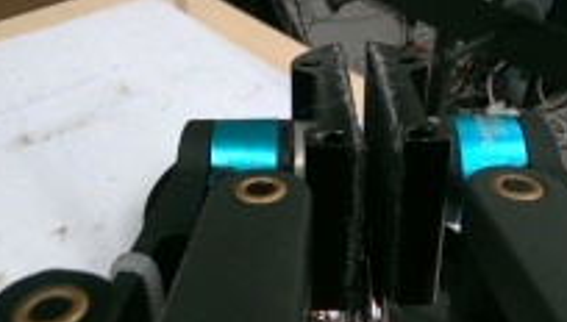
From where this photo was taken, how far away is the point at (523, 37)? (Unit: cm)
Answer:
25.2 cm
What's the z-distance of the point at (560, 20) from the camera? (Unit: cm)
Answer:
150.9 cm
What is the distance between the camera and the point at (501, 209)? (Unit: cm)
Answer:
7.1 cm
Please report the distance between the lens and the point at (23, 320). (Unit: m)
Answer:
0.058 m
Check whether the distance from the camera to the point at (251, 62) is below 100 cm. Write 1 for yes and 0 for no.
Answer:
1
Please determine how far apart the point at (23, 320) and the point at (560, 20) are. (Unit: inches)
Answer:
65.7 in
